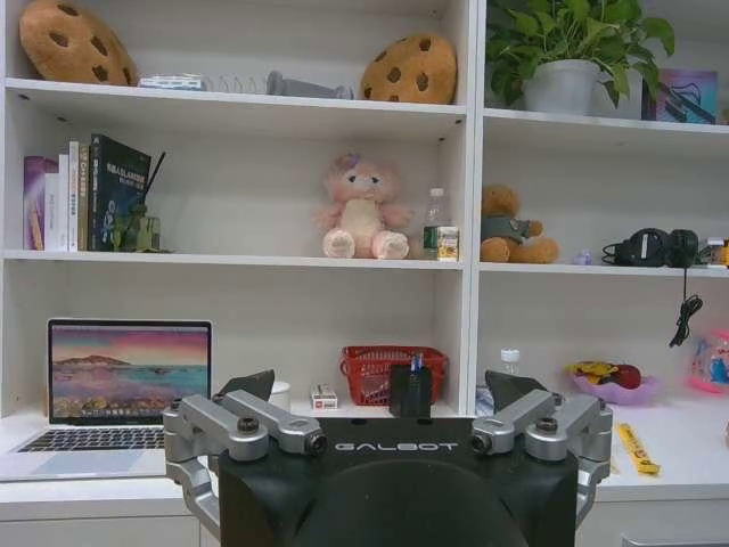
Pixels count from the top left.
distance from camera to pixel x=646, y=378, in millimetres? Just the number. 1178
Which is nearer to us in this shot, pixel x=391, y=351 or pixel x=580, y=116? pixel x=580, y=116
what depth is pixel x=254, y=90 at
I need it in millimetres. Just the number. 1165
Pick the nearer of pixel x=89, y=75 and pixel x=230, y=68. pixel x=89, y=75
